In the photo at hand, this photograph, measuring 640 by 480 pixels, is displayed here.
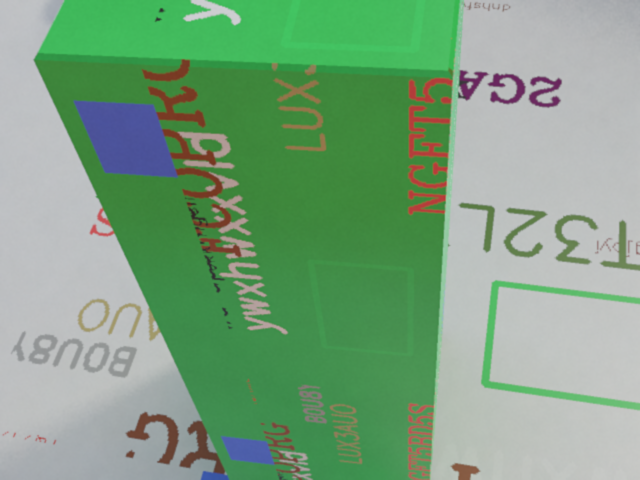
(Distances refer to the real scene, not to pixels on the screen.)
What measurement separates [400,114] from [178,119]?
0.125 ft

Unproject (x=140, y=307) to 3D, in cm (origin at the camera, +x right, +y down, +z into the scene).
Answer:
(-7.4, 2.8, 34.6)

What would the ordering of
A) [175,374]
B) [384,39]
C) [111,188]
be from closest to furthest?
1. [384,39]
2. [111,188]
3. [175,374]

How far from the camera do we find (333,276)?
6.92 inches

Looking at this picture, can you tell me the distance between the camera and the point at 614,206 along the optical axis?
0.356 meters

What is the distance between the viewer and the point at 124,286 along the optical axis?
353mm

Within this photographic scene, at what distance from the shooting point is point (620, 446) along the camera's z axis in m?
0.294

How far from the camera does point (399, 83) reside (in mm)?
129

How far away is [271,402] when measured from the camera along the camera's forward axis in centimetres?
23.2

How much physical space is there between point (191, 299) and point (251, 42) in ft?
0.250

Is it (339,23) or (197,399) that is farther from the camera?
(197,399)

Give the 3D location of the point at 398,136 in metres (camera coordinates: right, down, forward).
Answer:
(0.013, -0.017, 0.139)

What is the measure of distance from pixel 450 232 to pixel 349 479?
4.92 inches

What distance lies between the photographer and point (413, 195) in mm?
151

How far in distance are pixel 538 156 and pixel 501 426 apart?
0.431 feet

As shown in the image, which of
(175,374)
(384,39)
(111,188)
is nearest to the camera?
(384,39)

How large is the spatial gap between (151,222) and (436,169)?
6.1 cm

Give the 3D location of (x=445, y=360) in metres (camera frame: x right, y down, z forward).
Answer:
(0.048, 0.046, 0.320)

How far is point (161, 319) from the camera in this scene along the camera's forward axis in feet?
0.665

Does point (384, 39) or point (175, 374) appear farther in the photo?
point (175, 374)

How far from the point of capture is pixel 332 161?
146 millimetres

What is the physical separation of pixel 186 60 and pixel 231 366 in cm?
10.4
